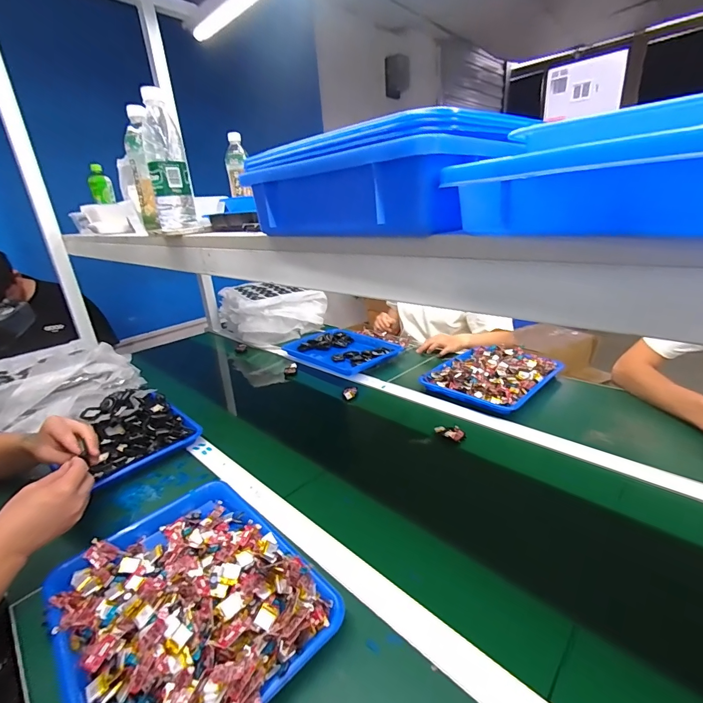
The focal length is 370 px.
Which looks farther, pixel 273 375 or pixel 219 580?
pixel 273 375

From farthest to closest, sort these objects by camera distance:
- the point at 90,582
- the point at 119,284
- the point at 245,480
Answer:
the point at 119,284, the point at 245,480, the point at 90,582

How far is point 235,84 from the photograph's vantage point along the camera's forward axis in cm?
158.4

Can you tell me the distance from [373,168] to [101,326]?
128.8 centimetres

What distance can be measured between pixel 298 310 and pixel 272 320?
0.327 ft

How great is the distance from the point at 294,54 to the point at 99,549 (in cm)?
221.8

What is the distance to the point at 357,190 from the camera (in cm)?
29.3

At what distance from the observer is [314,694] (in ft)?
1.205

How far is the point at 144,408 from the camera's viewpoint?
0.834 m

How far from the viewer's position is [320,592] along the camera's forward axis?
0.432 meters

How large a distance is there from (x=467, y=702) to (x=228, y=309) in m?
1.228

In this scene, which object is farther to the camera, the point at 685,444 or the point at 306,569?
the point at 685,444

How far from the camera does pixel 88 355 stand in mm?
906

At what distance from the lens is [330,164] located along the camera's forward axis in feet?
0.963

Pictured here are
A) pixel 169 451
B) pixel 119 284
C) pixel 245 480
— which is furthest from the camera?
pixel 119 284

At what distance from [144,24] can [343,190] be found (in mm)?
1266

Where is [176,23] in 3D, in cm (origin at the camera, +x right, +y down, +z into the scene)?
(-56.1, -105.2, 119.6)

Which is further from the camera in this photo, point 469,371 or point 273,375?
point 273,375

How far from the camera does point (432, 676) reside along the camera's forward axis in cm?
37.0

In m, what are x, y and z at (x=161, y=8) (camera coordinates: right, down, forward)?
(-0.579, -1.044, 1.136)

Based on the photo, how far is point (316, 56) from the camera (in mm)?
1995

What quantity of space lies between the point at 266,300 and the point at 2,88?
80.7 centimetres

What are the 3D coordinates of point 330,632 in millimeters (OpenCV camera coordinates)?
(-22, 296, 393)
